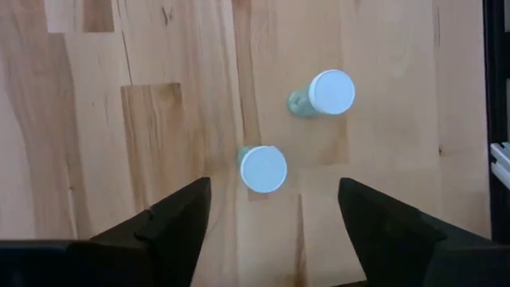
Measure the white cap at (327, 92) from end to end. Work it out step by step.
True size ≈ 2.9 cm
Opposite edges: (308, 92), (355, 92)
Size in pixels = 355 - 308 = 47 px
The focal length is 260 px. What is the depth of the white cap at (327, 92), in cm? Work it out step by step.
Distance = focal length × true size / size in pixels = 260 × 2.9 / 47 = 16.0 cm
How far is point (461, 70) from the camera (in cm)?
24.0
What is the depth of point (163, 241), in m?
0.06
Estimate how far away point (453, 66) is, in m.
0.24
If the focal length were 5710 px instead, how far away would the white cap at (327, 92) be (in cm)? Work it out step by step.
Distance = focal length × true size / size in pixels = 5710 × 2.9 / 47 = 352.3 cm
